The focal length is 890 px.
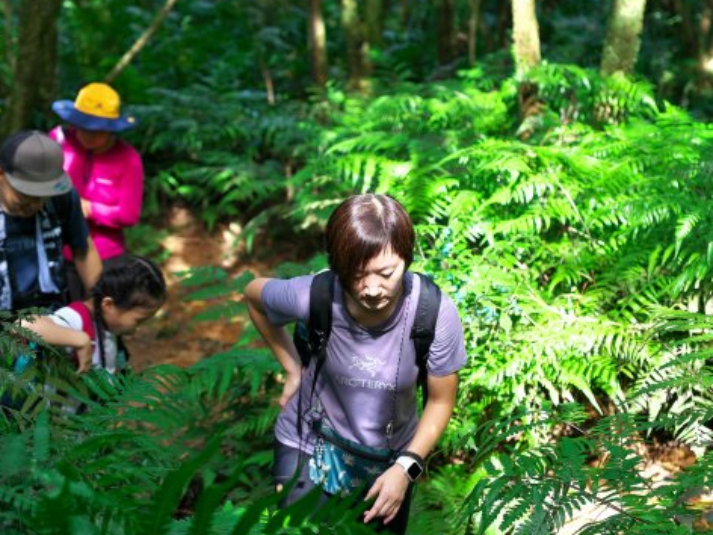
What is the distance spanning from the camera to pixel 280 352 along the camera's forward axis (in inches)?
143

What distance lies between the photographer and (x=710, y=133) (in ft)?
19.1

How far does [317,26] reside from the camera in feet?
35.1

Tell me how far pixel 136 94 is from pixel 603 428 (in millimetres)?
9082

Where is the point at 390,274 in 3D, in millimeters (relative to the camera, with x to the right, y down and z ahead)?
(112, 23, 2953)

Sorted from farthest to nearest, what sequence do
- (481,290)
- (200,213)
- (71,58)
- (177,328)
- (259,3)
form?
1. (259,3)
2. (71,58)
3. (200,213)
4. (177,328)
5. (481,290)

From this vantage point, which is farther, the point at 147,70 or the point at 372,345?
the point at 147,70

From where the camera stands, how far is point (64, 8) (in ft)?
48.2

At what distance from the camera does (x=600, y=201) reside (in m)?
5.35

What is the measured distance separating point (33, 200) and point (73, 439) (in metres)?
1.79

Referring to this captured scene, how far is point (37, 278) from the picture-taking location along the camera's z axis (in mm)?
4205

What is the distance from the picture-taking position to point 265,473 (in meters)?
5.19

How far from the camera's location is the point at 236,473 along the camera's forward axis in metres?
1.80

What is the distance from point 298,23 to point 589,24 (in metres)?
4.73

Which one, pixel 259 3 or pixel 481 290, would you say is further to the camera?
pixel 259 3

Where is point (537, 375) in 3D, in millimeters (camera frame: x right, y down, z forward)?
(918, 550, 4543)

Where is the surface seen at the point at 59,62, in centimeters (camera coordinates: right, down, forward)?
(-387, -267, 1171)

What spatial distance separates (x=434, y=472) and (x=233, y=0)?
1249 cm

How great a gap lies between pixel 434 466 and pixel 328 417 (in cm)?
167

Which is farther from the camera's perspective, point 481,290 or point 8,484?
point 481,290

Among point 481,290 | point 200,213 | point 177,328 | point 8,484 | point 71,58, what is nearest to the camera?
point 8,484

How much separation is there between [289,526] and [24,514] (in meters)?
0.59

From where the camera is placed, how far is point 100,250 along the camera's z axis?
219 inches
